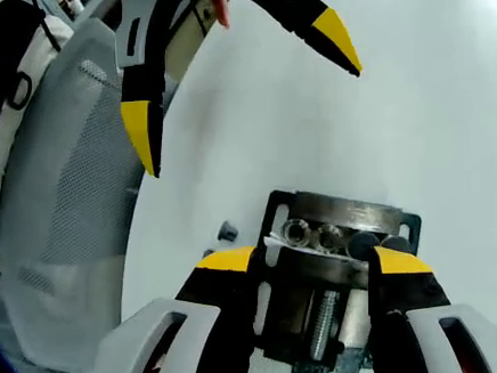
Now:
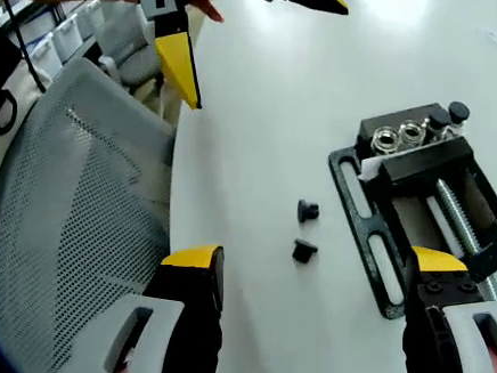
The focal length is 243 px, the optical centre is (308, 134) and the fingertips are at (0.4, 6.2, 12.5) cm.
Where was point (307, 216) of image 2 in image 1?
[224, 237]
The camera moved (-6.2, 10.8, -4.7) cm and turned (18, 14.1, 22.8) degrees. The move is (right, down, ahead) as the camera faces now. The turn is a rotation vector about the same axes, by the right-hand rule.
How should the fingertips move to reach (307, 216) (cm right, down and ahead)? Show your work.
Match in image 1: (224, 237)
Lens distortion: too large to triangulate
Estimated depth ≈ 18.0 cm
Right of the camera ≈ -0.1 cm
Down from the camera ≈ 6.3 cm
Offset = (right, down, depth) - fingertips = (-0.1, 6.3, 18.0) - (0.4, 6.2, 12.5) = (-0.5, 0.1, 5.5) cm
Between the fingers? no
